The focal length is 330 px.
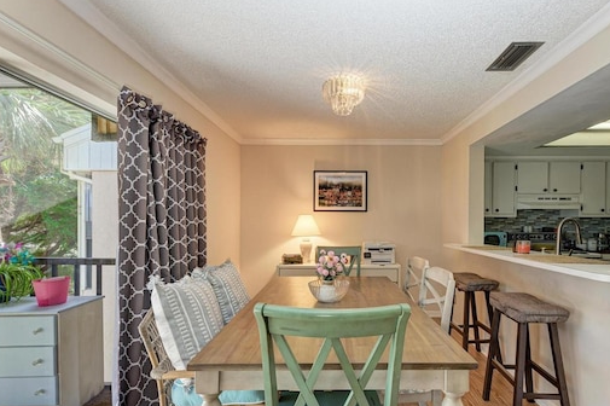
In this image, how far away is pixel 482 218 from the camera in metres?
3.27

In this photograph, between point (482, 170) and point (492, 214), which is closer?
point (482, 170)

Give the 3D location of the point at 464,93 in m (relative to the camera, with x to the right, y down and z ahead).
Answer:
(1.34, -0.91, 2.71)

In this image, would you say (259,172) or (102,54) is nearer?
(102,54)

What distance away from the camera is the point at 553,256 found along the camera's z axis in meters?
1.97

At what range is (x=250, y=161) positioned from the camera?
4439 mm

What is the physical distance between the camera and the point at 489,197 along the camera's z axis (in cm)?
394

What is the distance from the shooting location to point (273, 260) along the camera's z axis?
434 cm

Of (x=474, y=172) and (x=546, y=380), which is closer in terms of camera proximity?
(x=546, y=380)

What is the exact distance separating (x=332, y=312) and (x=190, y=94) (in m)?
2.57

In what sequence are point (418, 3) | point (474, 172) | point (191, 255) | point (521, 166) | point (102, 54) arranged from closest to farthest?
point (418, 3) → point (102, 54) → point (191, 255) → point (474, 172) → point (521, 166)

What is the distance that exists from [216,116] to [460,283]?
2.85m

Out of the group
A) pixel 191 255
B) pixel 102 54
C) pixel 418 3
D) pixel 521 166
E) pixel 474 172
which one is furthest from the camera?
pixel 521 166

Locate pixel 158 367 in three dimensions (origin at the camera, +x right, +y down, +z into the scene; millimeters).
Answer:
(-635, 730, 1496)

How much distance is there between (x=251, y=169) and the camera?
174 inches

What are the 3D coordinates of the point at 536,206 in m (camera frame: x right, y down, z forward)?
(2.89, 0.04, 3.87)

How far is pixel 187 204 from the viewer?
8.92 feet

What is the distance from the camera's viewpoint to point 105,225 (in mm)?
2409

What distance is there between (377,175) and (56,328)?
11.3 feet

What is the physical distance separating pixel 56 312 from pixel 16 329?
0.19 meters

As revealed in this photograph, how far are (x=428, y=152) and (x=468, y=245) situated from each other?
5.05 feet

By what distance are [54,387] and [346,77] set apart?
257 centimetres

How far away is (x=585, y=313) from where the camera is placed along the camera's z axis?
1725 millimetres
